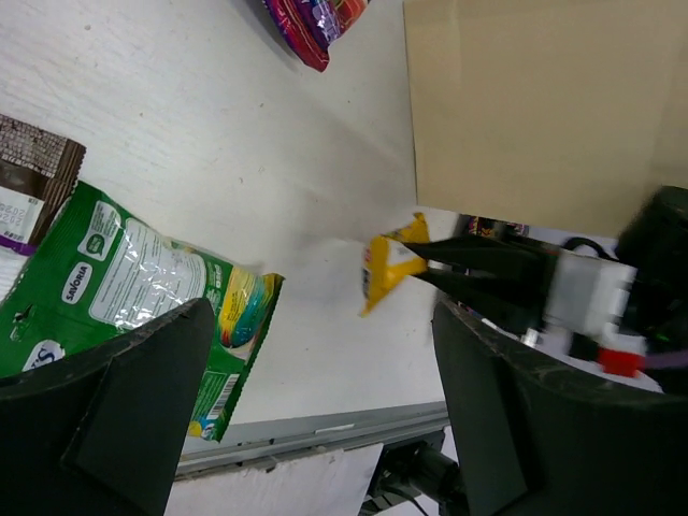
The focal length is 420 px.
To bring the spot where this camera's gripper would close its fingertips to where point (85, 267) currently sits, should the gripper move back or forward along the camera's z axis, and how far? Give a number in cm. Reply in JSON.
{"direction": "forward", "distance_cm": 6.6}

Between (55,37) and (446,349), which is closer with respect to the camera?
(446,349)

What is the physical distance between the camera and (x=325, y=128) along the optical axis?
1.158 feet

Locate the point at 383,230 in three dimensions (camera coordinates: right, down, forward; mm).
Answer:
(51, -34, 452)

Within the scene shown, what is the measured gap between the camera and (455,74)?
392 millimetres

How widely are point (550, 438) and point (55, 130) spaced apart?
247mm

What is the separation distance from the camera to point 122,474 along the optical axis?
89 mm

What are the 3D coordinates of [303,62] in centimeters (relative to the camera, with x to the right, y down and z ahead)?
(-2.3, -14.4, 30.3)

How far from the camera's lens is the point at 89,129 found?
0.223 metres

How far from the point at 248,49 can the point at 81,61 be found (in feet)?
0.355

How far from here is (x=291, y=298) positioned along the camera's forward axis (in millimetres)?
369

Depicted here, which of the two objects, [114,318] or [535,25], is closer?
[114,318]

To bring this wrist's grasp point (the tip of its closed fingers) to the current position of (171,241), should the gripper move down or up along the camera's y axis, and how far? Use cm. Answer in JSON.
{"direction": "up", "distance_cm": 3.0}

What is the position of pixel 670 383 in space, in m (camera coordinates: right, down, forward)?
(0.237, 0.086, 0.296)

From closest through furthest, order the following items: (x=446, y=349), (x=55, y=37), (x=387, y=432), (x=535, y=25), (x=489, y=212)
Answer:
(x=446, y=349)
(x=55, y=37)
(x=535, y=25)
(x=489, y=212)
(x=387, y=432)

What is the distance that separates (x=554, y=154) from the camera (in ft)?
1.197

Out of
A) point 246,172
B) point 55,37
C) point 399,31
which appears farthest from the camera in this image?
point 399,31

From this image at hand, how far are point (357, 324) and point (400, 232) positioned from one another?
0.128 metres

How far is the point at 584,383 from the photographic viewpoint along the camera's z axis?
75mm

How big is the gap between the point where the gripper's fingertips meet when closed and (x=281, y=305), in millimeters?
217

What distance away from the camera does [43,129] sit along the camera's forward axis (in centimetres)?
20.8

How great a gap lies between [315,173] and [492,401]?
0.290 m

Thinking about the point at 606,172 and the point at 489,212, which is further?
the point at 489,212

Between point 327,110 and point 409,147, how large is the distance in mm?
133

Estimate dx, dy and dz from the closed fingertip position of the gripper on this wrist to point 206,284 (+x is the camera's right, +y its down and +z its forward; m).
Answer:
(-0.075, -0.003, 0.114)

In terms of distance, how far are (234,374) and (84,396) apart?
0.767 ft

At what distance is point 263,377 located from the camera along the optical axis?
1.197 ft
